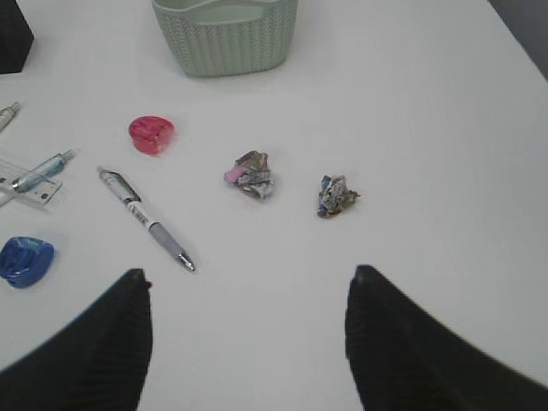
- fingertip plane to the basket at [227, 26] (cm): 37
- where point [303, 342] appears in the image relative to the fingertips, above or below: below
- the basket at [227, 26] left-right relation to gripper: left
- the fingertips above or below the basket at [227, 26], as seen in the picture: below
